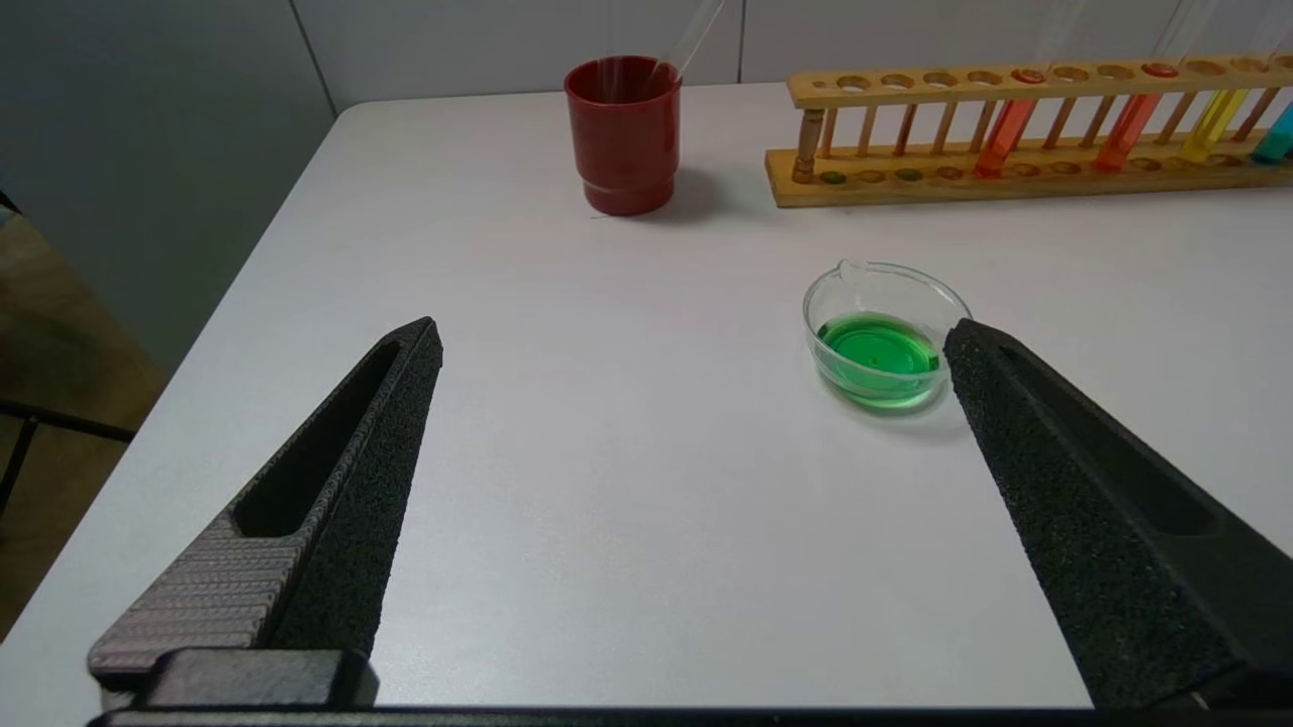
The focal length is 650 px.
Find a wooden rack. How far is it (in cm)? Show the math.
Position in the image: (823, 175)
Endpoints: (1027, 69), (1032, 196)
Size in pixels = √((1032 − 1027)² + (196 − 69)²) = 127 px
Real size ≈ 9.4 cm
Depth = focal length × real size ÷ size in pixels = 650 × 9.4 ÷ 127 = 48.1 cm
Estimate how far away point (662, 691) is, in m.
0.264
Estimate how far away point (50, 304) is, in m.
1.676
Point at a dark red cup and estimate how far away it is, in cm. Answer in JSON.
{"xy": [626, 114], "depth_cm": 42.5}
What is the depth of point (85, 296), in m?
1.687
